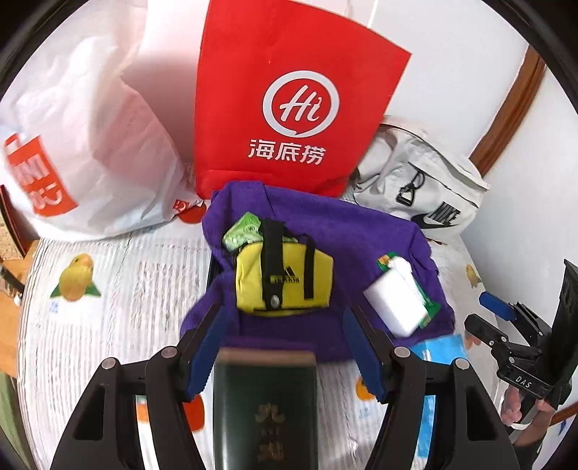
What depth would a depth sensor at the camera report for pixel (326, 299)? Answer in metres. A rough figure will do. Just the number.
0.24

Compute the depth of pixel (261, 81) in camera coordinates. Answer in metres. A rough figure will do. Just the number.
0.17

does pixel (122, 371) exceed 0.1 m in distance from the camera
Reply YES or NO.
NO

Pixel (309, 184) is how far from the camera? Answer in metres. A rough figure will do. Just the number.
0.31

